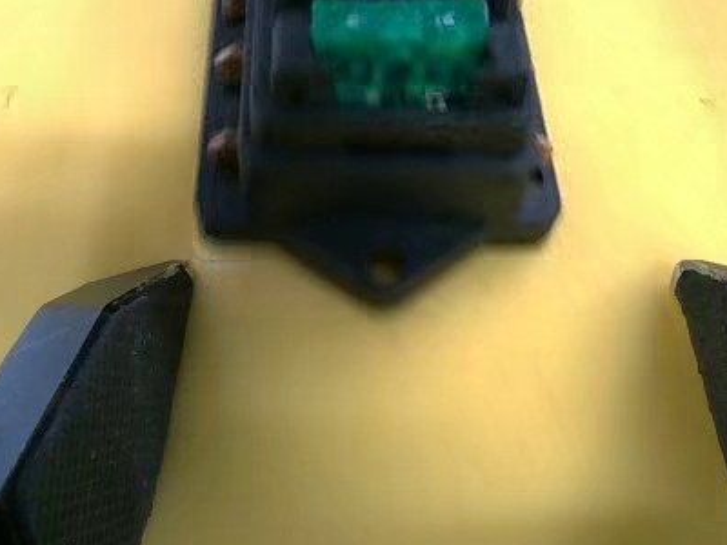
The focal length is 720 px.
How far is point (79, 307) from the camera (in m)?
0.075
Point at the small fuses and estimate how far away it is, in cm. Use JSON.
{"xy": [397, 46], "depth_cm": 8.8}
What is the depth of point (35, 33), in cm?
12.5
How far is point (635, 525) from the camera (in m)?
0.090
